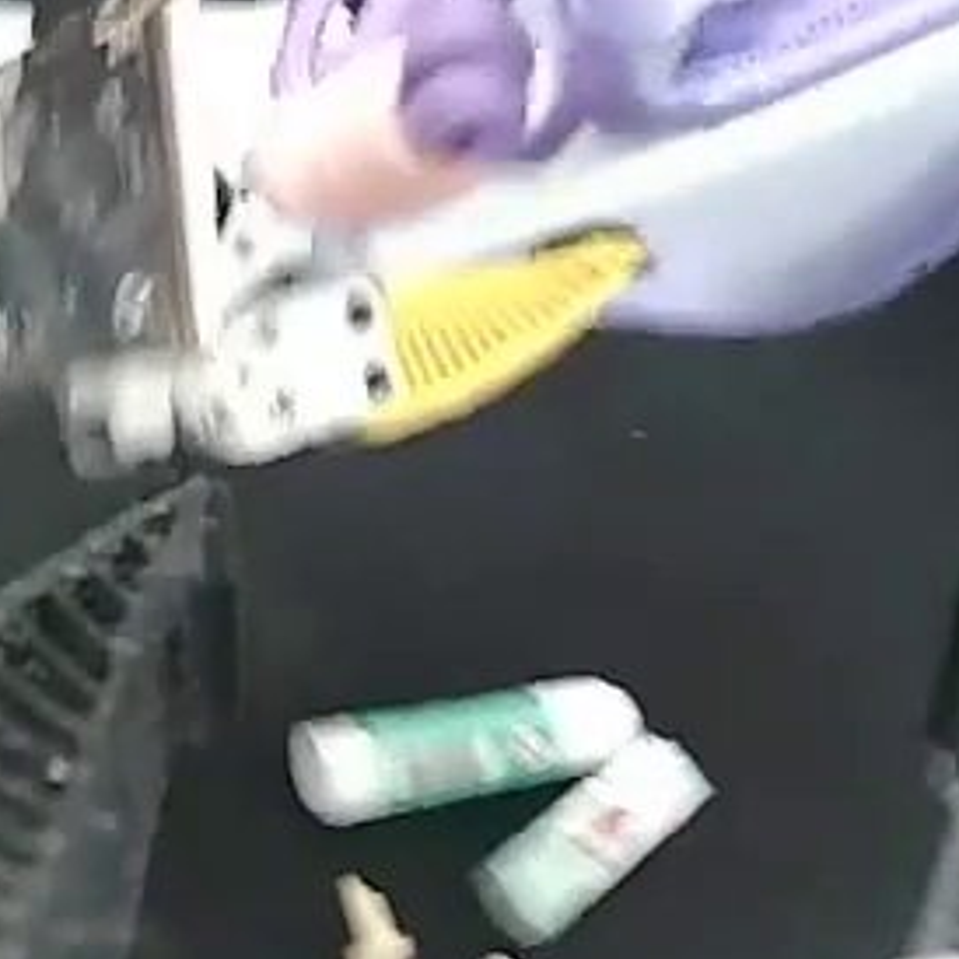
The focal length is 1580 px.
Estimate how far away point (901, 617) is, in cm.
44.3
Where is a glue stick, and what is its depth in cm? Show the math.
Position in the image: (362, 764)
Edge pixels: (296, 778), (638, 721)
Size in the image = √((638 − 296)² + (778 − 721)²) = 347 px
Real size ≈ 8.3 cm
Depth = focal length × real size / size in the image = 1580 × 8.3 / 347 = 37.8 cm
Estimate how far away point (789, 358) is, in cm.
48.3
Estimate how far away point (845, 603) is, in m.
0.441
